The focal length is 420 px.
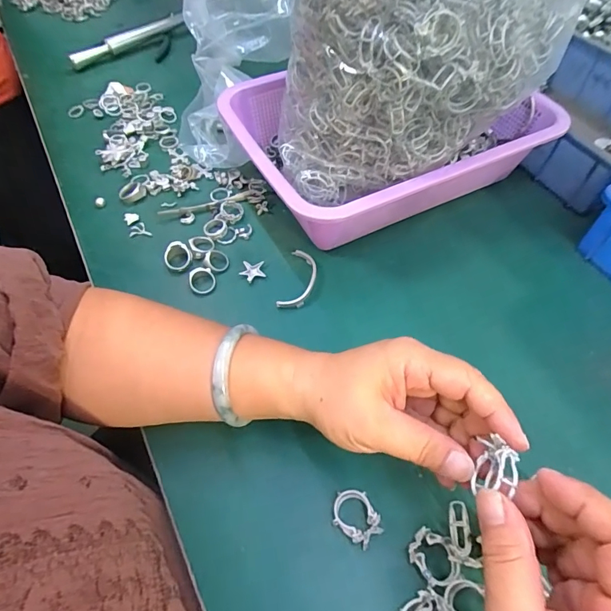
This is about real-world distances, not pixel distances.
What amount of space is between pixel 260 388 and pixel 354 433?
6.6 centimetres

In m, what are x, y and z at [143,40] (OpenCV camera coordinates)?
(-0.244, -0.401, 0.602)

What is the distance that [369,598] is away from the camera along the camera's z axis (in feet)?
0.837

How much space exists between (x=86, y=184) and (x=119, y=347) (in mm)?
268

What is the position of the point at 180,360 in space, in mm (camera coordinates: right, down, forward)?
(-81, 35, 270)

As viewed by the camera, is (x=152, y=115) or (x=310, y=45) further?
(x=152, y=115)

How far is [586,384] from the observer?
0.335 meters

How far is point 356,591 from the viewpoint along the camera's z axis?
0.257 metres

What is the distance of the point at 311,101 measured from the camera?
0.336 metres

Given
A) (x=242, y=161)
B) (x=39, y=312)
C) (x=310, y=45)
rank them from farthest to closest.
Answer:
(x=242, y=161) > (x=310, y=45) > (x=39, y=312)

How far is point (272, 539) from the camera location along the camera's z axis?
272mm

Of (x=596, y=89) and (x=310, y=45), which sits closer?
(x=310, y=45)

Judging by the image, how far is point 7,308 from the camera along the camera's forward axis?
241 mm

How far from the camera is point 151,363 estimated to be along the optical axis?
10.66 inches

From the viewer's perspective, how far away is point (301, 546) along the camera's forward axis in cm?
27.0

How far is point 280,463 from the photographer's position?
299 mm

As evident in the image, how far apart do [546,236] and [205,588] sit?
0.424 meters

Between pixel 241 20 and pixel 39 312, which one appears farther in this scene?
pixel 241 20

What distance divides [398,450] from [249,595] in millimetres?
130

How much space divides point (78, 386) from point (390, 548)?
0.740ft

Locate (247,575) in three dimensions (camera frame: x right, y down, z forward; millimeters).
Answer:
(-35, 163, 262)

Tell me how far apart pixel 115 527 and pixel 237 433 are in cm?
11.4

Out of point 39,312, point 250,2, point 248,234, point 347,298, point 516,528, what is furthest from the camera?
point 250,2
